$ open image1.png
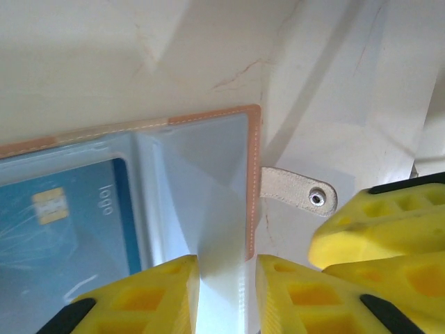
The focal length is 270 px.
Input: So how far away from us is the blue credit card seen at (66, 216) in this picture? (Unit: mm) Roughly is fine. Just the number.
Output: 90
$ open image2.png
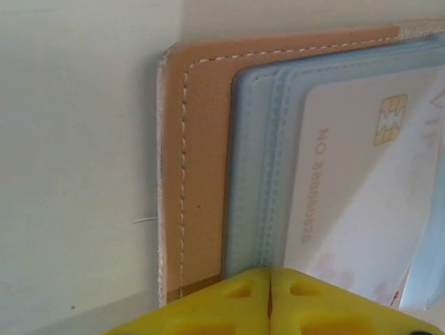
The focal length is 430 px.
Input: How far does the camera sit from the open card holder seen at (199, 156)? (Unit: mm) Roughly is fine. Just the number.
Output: 73
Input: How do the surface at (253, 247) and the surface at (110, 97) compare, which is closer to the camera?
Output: surface at (110, 97)
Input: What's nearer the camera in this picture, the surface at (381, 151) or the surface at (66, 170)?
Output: surface at (66, 170)
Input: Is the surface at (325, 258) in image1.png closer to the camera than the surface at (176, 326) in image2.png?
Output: no
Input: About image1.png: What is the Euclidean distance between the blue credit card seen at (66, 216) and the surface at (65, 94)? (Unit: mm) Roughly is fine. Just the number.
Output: 40
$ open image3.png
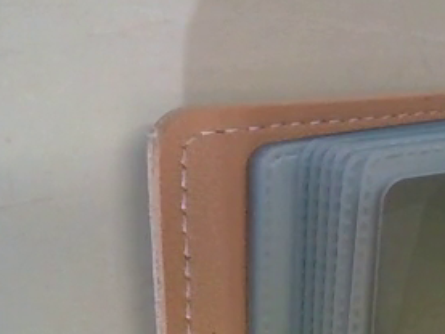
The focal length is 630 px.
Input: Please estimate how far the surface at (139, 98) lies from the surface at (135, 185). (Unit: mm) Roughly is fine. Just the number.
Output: 11
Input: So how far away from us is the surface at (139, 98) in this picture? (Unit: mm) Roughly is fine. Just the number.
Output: 78
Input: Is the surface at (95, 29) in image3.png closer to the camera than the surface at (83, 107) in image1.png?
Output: yes
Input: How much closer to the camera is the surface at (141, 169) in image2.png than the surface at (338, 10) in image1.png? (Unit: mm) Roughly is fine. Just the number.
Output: 113
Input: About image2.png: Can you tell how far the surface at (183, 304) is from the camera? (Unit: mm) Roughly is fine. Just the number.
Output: 77
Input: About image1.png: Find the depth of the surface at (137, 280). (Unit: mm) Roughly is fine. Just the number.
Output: 73
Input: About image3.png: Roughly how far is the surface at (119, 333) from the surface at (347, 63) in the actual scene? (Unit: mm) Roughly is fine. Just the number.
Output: 48
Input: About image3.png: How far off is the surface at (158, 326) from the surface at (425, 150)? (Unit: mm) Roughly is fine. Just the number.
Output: 42
